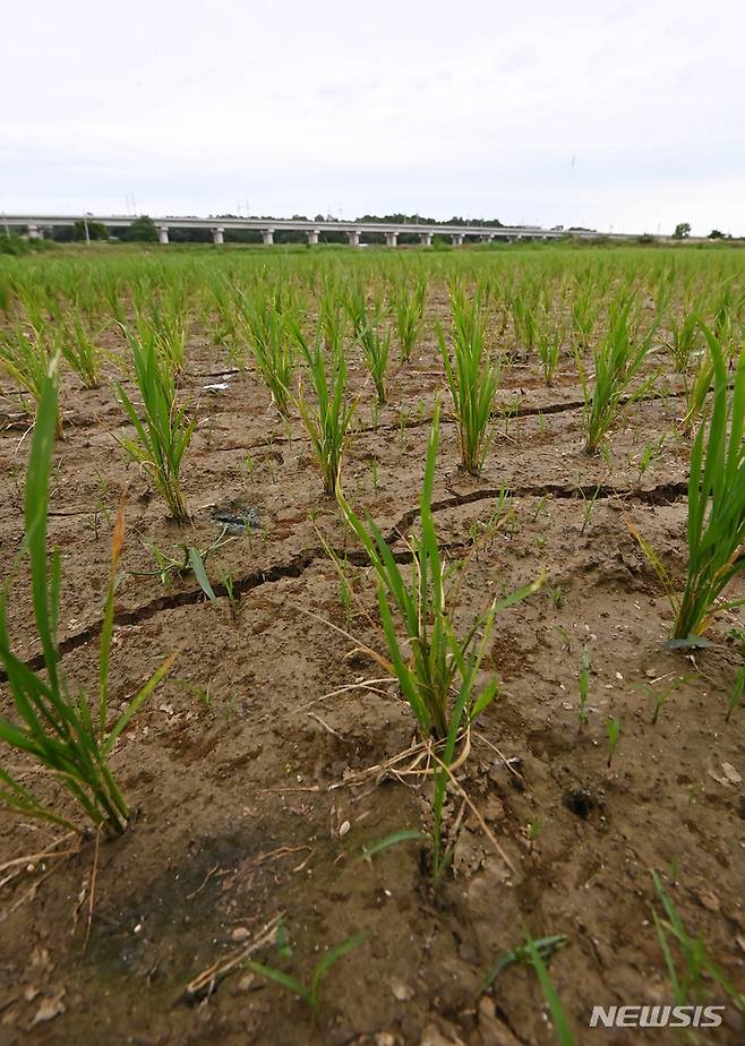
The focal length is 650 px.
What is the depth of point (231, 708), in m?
0.49
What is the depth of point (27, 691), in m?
0.36
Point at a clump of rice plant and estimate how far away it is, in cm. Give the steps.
Position in the image: (431, 636)
Opposite edges: (438, 402), (445, 867)
Apparent size = sqrt((445 - 438)^2 + (867 - 402)^2) = 465 px
Actual size ≈ 30.0 cm
Distance = focal length * actual size / apparent size = 650 * 30.0 / 465 = 41.9 cm
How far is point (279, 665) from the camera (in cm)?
53.0
